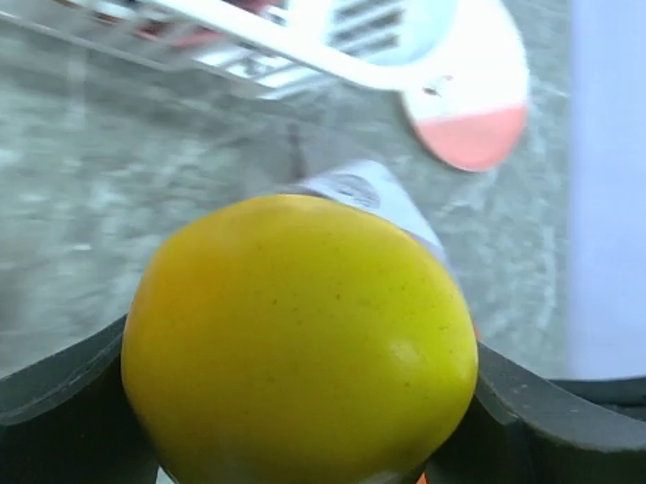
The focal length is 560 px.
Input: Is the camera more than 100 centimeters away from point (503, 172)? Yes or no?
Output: no
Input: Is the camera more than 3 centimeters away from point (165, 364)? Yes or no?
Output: yes
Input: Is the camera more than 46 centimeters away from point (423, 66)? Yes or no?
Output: no
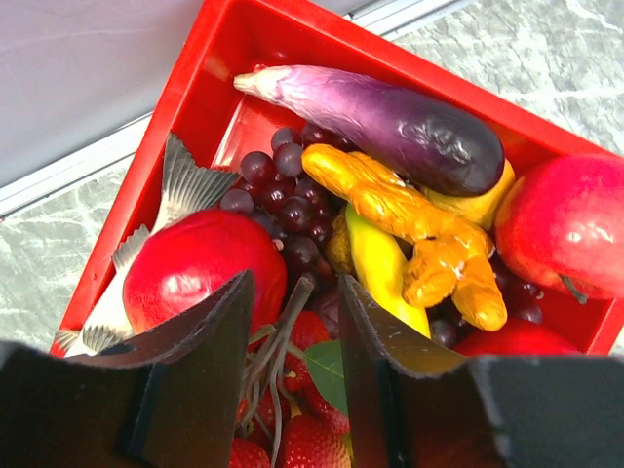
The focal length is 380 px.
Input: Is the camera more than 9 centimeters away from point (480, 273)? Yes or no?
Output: yes
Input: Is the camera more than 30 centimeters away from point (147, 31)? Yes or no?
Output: no
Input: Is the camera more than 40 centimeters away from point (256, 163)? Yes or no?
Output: no
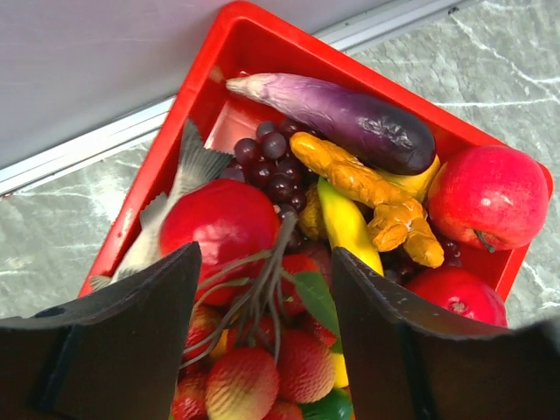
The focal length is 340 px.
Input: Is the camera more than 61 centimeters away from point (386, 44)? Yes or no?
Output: no
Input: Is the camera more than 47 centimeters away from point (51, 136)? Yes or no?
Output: no
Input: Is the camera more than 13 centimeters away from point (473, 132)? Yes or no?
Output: yes
